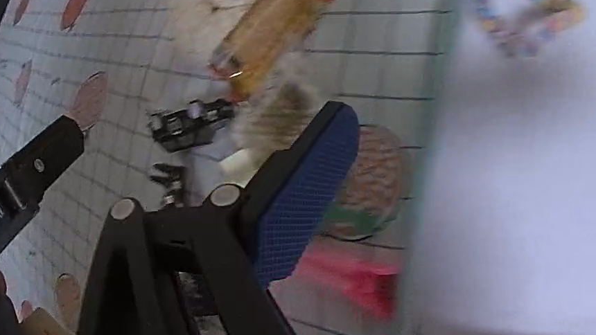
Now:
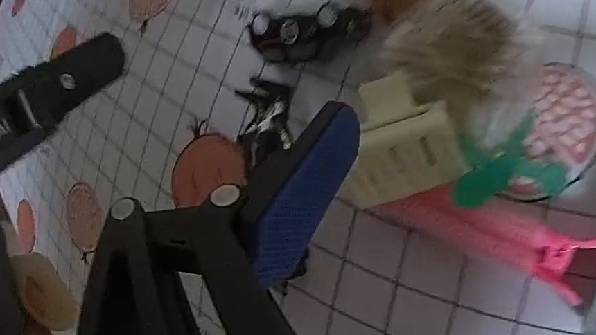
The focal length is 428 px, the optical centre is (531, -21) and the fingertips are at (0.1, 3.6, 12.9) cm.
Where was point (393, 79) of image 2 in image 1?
[241, 154]
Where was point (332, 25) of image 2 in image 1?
[198, 117]
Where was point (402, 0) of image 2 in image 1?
[247, 89]
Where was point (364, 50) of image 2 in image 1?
[231, 133]
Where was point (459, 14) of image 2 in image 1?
[275, 97]
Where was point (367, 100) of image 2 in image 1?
[225, 170]
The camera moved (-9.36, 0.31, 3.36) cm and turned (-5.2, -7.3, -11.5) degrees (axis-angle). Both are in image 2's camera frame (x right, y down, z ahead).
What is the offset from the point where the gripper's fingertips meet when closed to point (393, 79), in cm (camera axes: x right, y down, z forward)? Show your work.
Same point in image 1: (241, 154)
Lens distortion: too large to triangulate
Depth by eye ≈ 18.1 cm
Right of the camera ≈ -6.2 cm
Down from the camera ≈ 4.5 cm
Offset = (right, down, depth) - fingertips = (-6.2, 4.5, 18.1) - (0.1, 3.6, 12.9) = (-6.3, 0.9, 5.2) cm
Between the fingers? no
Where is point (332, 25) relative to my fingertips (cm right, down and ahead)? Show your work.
Same point in image 1: (198, 117)
Lens distortion: too large to triangulate
Depth by eye ≈ 19.2 cm
Right of the camera ≈ -9.7 cm
Down from the camera ≈ 2.2 cm
Offset = (right, down, depth) - fingertips = (-9.7, 2.2, 19.2) - (0.1, 3.6, 12.9) = (-9.8, -1.4, 6.3) cm
Between the fingers? no
